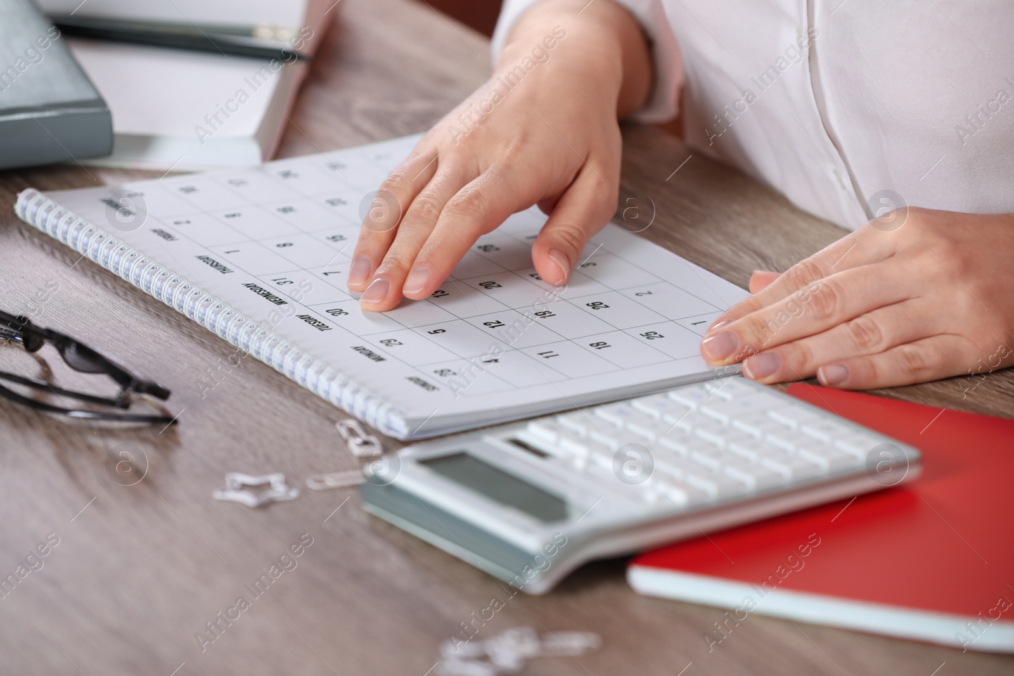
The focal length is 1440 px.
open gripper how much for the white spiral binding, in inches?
0.5 in

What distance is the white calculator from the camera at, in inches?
18.1 in

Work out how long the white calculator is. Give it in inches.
7.0 in

